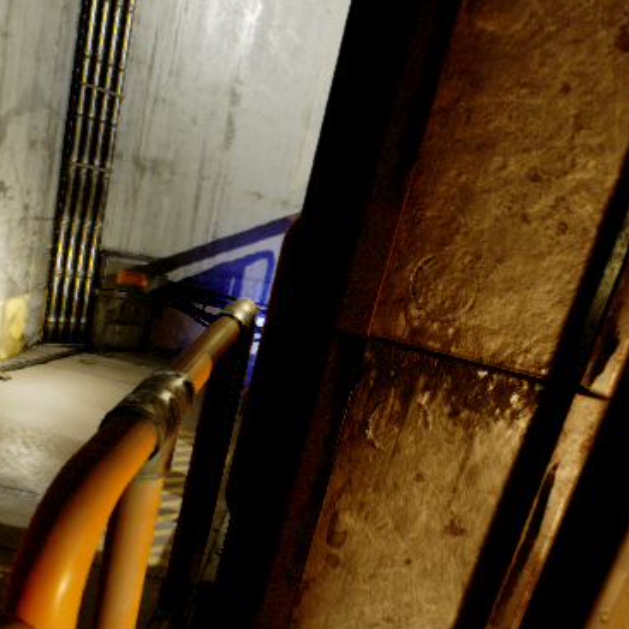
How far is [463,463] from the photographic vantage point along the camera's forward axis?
1.12 m

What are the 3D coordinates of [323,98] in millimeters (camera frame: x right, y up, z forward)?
(121, 2020, 5372)

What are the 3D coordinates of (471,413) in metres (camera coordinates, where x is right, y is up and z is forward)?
(0.33, -0.21, 1.10)

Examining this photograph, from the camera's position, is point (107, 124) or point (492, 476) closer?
point (492, 476)

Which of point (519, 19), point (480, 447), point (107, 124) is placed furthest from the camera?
point (107, 124)

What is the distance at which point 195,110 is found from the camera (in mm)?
4824

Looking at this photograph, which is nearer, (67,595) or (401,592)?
(67,595)

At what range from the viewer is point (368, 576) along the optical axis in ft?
3.89

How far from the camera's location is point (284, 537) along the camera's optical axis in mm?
1107

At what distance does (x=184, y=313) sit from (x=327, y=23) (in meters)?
2.94

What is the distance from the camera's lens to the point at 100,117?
443 centimetres

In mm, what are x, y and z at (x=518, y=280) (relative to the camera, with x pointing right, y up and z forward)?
(399, 64, 1039)

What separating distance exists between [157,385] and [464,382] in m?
0.58

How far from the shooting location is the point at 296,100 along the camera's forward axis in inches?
206

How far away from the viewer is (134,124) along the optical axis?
4.63m

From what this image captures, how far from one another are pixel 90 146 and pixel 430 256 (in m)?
4.05

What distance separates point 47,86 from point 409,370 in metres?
3.87

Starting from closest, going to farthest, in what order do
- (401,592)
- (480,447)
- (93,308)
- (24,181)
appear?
(480,447) → (401,592) → (24,181) → (93,308)

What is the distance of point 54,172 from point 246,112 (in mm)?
1653

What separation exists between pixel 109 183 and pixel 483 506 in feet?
13.9

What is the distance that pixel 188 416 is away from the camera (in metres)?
3.99

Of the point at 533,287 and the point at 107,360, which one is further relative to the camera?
the point at 107,360

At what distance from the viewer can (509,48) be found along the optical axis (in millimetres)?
963
